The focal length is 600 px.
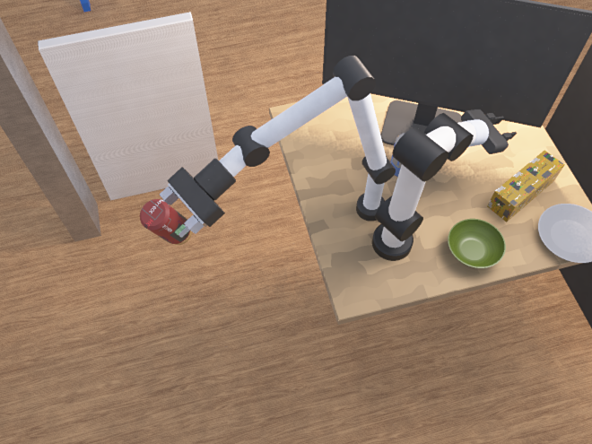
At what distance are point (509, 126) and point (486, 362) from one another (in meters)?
0.966

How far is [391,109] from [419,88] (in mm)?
171

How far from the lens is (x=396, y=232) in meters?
1.447

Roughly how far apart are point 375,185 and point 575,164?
43.91 inches

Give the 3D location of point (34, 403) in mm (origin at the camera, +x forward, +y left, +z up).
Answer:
(2215, 975, -675)

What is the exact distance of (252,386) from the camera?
2.252 m

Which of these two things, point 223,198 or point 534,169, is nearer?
point 534,169

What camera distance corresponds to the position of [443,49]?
4.992ft

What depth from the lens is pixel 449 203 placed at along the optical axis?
1.652 m

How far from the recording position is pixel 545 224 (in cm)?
160.2

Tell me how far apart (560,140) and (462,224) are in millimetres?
965

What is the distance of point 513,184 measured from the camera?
1.593 metres

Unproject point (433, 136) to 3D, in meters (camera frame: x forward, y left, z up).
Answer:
(1.304, -0.295, 0.183)

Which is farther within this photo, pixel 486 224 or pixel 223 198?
pixel 223 198

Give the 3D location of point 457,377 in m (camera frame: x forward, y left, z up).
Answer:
(2.272, -0.603, -0.582)

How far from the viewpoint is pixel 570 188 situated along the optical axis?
1677 millimetres

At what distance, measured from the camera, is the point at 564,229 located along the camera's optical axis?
1.605m

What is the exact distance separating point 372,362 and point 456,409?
0.340 metres

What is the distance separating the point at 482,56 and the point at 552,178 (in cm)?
38.9

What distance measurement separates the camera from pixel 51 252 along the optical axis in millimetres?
2546
